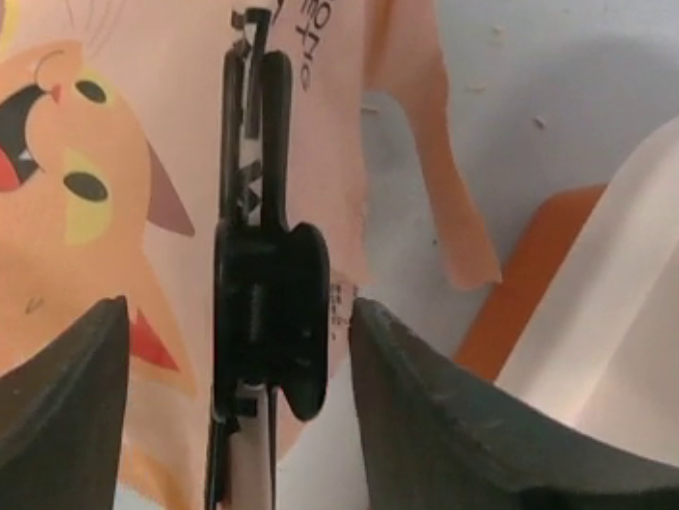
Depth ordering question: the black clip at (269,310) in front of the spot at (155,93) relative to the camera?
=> Yes
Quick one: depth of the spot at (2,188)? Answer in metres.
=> 0.195 m
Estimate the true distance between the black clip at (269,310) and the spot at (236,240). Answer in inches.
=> 0.6 in
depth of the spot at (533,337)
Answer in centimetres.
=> 25.0 cm
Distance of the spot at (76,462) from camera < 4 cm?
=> No
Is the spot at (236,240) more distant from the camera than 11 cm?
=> Yes
